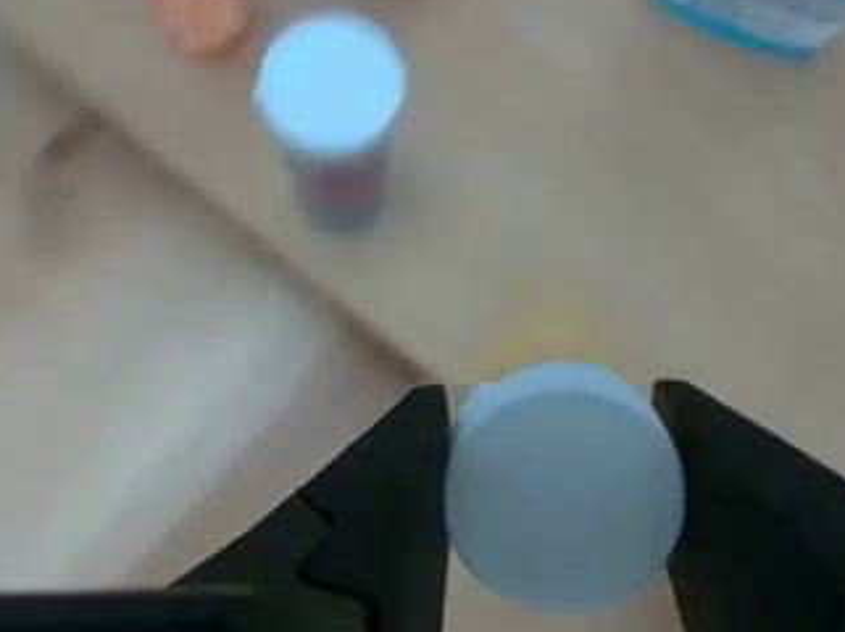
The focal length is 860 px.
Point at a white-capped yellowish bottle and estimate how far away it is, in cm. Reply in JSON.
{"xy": [567, 485], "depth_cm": 8.9}
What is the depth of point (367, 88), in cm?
15.3
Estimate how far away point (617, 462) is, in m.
0.089
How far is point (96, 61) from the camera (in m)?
0.214
